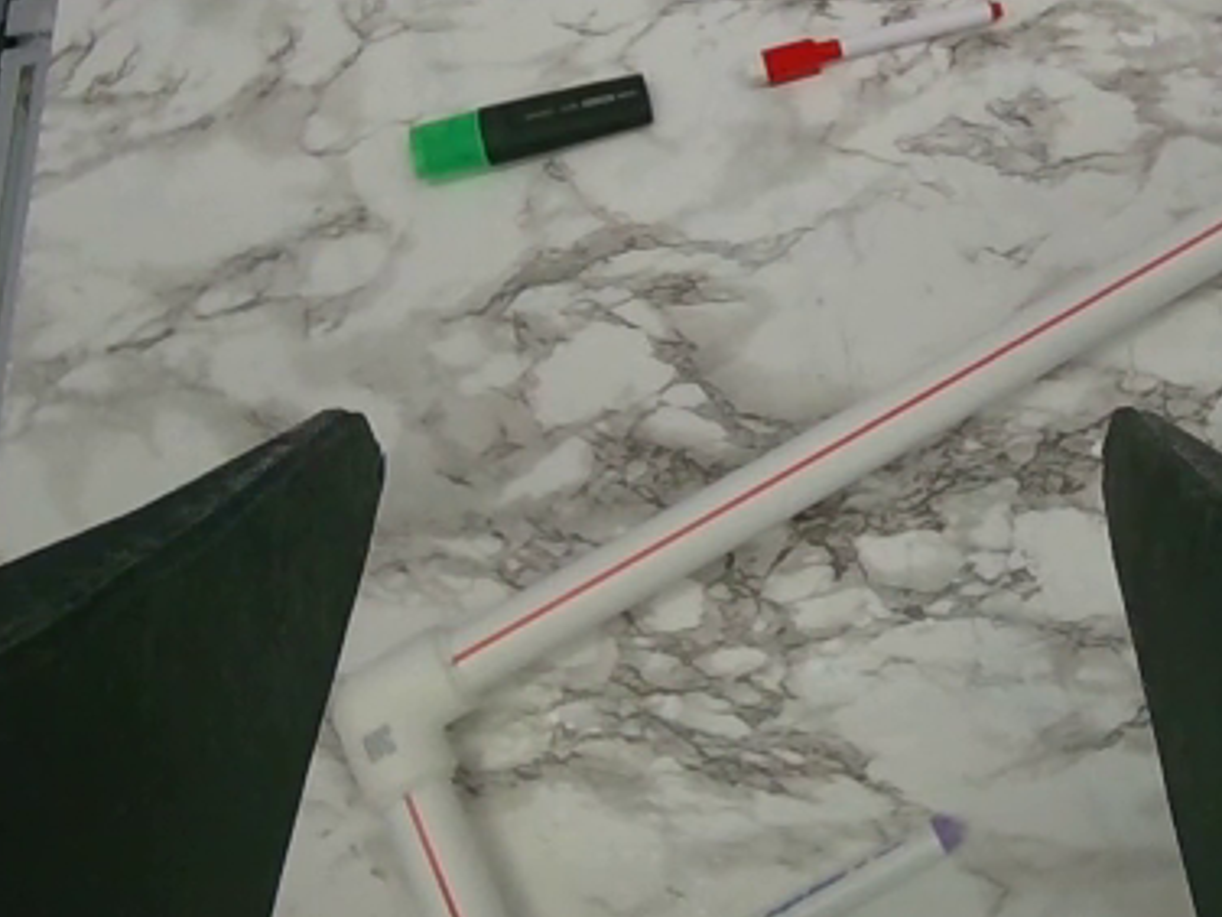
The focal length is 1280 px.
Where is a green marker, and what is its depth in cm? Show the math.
Position in the image: (515, 131)
Edge pixels: (411, 157), (647, 98)
Size in pixels = sqrt((647 - 411)^2 + (157 - 98)^2) = 243 px
True size: about 10.5 cm
Depth = focal length * true size / size in pixels = 1280 * 10.5 / 243 = 55.3 cm
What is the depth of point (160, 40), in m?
0.60
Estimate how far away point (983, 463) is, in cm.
48.7
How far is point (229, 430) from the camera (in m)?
0.53
